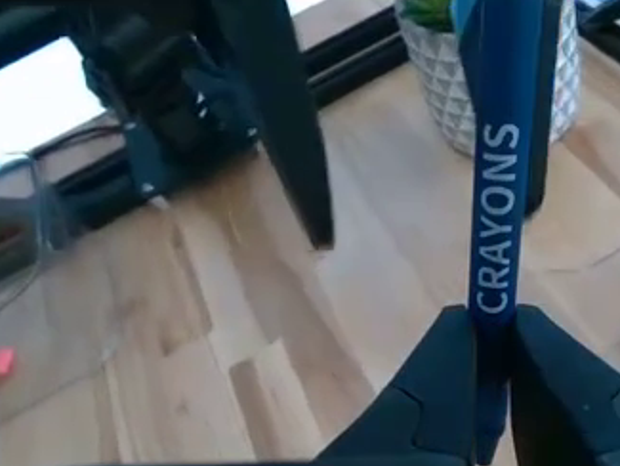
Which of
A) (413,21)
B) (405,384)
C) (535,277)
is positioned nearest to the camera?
(405,384)

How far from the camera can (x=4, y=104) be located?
844 millimetres

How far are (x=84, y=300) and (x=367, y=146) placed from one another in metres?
0.275

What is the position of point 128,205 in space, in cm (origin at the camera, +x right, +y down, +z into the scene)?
(-16.4, -2.6, 62.5)

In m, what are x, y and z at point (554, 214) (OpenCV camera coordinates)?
(0.183, -0.014, 0.442)

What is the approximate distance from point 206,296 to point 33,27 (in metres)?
0.536

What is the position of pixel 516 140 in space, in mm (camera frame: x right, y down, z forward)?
(29, -13, 83)

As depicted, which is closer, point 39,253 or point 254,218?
point 254,218

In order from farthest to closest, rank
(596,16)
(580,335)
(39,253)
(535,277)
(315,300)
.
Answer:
(39,253)
(596,16)
(315,300)
(535,277)
(580,335)

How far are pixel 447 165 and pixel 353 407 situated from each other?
0.218 m

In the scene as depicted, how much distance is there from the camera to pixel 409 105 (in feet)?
1.900

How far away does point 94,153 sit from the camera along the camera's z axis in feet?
2.308

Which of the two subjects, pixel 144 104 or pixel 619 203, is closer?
pixel 619 203

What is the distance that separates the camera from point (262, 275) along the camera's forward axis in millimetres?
516

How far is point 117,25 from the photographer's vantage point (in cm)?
51.1

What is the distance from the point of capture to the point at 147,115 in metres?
0.577

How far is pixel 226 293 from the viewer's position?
1.703ft

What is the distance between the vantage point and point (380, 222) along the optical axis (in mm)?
503

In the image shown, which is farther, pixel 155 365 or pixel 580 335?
pixel 155 365

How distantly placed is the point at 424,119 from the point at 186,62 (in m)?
0.215

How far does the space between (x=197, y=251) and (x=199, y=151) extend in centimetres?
10.2

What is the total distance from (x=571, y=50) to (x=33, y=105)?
637 mm

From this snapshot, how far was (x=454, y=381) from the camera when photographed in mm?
74
